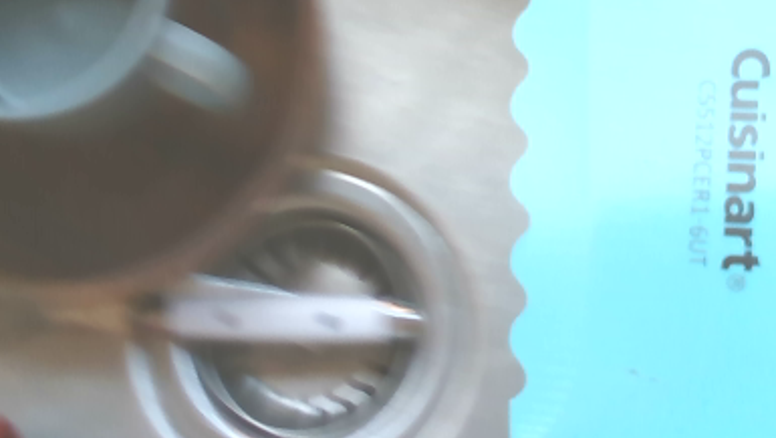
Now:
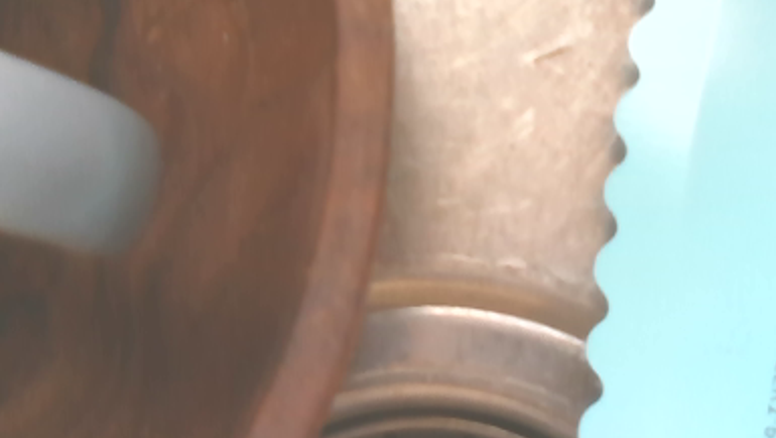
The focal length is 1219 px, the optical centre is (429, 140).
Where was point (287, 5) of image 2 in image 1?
[305, 56]
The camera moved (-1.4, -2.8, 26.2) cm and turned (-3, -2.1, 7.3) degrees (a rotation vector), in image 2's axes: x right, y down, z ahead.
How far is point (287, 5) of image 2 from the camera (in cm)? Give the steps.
In image 1: (305, 56)
Lens distortion: small
Corrected for the turn = (305, 56) rotated by (3, 2.1, -7.3) degrees = (336, 6)
Parallax in x = 336 - 287 = 49 px
Pixels from centre = 336 - 429 = -93 px
Depth = (focal length · move right - pixels from centre · move ahead) / parallax = (1219 · (-1.4) - (-93) · 26.2) / 49 = (-1706.6 - (-2436.6)) / 49 = 730 / 49 = 14.9 cm
